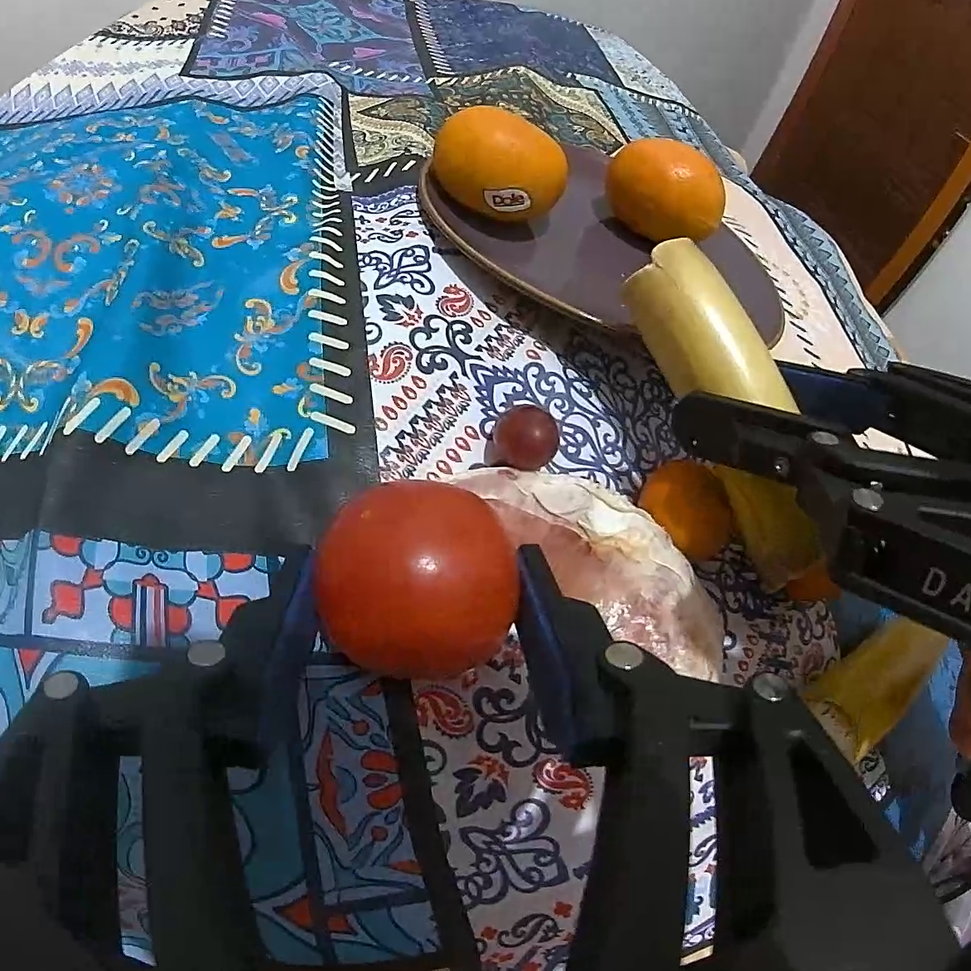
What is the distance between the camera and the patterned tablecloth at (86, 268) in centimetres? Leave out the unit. 15.3
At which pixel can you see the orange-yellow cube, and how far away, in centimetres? no orange-yellow cube in view
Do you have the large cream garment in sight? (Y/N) N
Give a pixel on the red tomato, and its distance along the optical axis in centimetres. (417, 578), 9.3 cm
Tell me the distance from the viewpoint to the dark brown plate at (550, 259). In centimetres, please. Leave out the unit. 21.6
